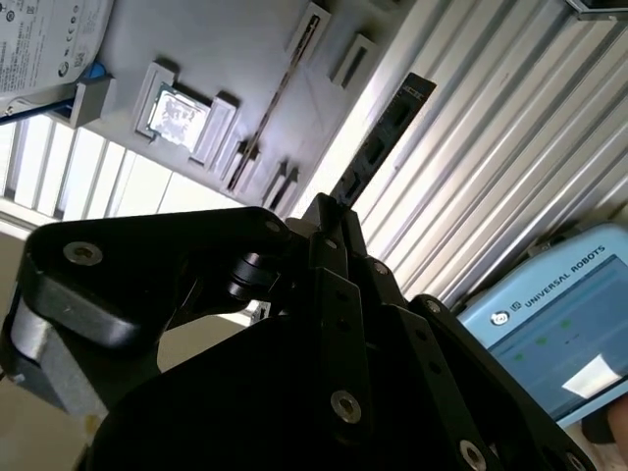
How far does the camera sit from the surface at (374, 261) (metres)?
0.126
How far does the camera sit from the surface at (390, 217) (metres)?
0.344
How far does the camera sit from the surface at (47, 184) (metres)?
0.321
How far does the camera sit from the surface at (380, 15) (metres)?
0.263
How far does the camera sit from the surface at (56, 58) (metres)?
0.220
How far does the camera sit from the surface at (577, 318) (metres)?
0.364
